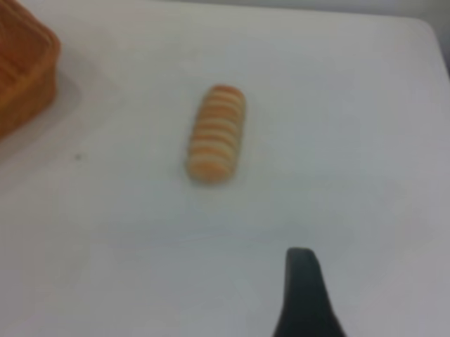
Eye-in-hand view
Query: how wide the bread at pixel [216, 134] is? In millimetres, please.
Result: Roughly 63 millimetres.
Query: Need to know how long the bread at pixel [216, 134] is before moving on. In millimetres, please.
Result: Roughly 133 millimetres.
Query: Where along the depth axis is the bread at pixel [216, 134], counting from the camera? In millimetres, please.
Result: About 512 millimetres.
